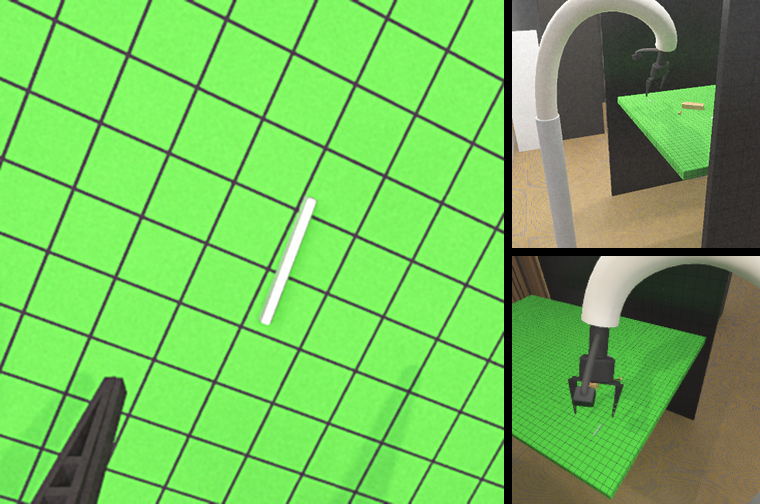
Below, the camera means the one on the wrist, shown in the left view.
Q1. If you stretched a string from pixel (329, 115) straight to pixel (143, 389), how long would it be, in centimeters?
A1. 9.2 cm

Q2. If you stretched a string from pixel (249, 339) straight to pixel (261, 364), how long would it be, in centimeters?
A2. 0.8 cm

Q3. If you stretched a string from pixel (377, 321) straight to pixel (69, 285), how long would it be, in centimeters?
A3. 8.5 cm

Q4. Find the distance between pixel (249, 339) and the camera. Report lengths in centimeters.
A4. 19.7 cm

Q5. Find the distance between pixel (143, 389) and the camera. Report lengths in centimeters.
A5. 19.9 cm

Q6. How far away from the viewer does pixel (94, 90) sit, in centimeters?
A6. 17.6 cm

